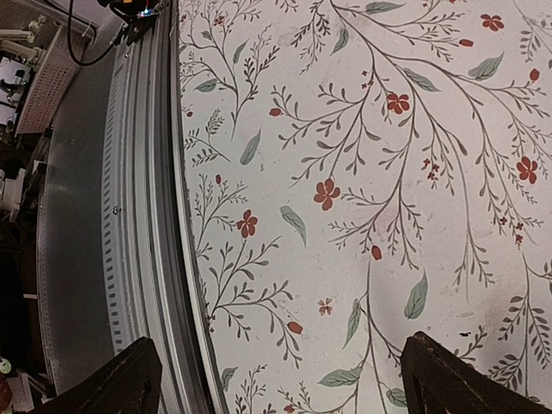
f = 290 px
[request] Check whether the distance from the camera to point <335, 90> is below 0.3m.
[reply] yes
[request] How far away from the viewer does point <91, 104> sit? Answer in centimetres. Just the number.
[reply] 45.7
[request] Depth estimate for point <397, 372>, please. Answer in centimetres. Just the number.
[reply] 13.7
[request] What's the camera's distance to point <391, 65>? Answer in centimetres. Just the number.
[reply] 17.0
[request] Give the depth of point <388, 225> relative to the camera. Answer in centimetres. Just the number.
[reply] 15.7
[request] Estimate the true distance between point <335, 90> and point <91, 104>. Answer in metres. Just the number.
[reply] 0.485
